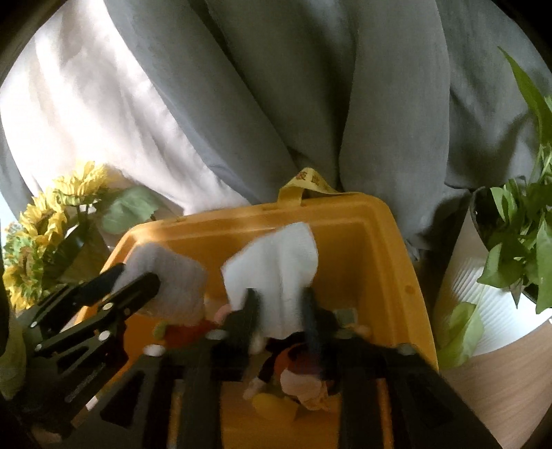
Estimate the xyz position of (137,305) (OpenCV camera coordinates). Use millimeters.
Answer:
(-88, 42, 106)

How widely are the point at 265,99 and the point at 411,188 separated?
159 millimetres

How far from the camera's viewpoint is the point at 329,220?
175 millimetres

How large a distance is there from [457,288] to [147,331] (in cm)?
33.2

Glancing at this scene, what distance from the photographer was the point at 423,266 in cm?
25.4

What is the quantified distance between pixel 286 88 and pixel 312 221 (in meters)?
0.12

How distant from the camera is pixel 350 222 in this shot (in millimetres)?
172

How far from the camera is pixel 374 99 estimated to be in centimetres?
11.8

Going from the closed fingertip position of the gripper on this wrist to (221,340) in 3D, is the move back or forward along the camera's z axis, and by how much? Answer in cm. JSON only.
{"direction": "back", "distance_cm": 5.3}

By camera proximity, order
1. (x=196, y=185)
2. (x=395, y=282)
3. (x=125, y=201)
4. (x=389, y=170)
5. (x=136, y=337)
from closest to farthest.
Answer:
(x=395, y=282), (x=389, y=170), (x=136, y=337), (x=125, y=201), (x=196, y=185)

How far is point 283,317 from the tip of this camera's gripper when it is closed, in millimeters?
16

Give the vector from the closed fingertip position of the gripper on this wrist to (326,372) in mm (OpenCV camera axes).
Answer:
(17, 15, -61)

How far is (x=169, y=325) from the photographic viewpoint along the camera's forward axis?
19.6cm

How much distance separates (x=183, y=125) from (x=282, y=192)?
0.20m

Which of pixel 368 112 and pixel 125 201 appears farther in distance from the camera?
pixel 125 201

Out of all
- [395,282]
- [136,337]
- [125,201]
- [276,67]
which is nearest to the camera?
[395,282]

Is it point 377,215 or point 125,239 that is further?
point 125,239

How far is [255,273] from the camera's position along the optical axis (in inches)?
5.03

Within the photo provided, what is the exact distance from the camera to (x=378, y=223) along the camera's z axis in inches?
5.84

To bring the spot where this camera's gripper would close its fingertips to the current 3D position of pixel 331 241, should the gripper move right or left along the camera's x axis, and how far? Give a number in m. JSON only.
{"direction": "right", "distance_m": 0.045}

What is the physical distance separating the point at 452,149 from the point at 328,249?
20.8 centimetres

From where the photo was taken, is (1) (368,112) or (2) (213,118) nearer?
(1) (368,112)

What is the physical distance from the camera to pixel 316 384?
0.11 m

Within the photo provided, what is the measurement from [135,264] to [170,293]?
0.118 ft

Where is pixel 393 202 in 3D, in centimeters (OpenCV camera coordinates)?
(11.4, -3.6, 19.0)

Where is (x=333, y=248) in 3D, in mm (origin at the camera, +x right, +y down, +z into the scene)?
(50, 10, 193)

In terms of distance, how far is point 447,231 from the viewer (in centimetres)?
24.4
